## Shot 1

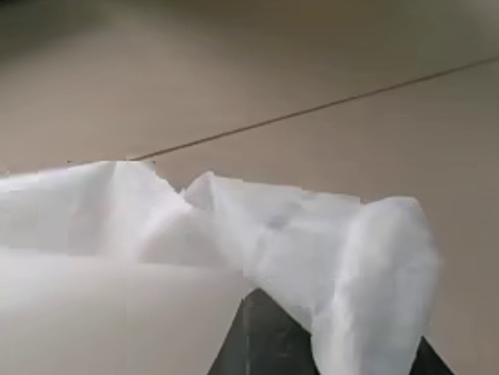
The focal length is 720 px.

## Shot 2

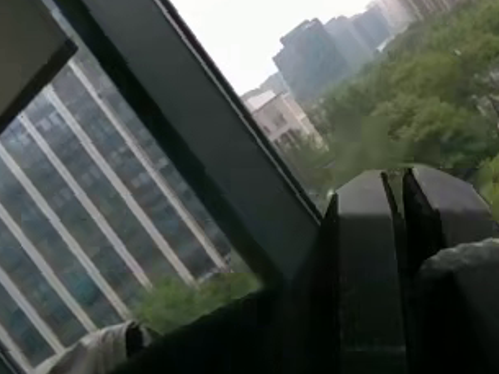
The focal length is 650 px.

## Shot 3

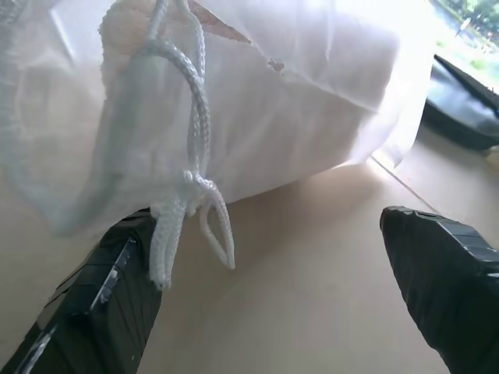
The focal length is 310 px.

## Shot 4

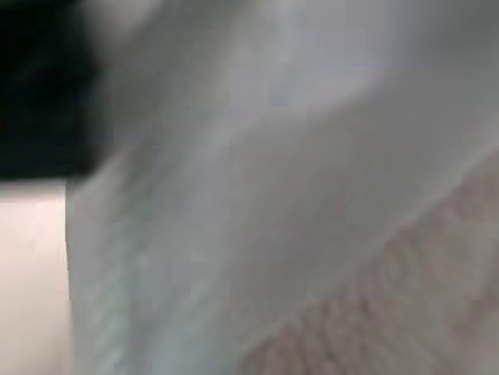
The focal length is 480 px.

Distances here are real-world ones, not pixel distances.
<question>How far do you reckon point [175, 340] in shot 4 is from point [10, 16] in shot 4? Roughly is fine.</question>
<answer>Approx. 6 centimetres.</answer>
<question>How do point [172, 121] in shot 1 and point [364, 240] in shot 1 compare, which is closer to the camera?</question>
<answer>Point [364, 240] in shot 1.</answer>
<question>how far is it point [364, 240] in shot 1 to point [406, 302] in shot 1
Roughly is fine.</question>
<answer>Approx. 1 centimetre.</answer>
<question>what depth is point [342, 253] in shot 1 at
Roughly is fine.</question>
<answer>Approx. 8 centimetres.</answer>
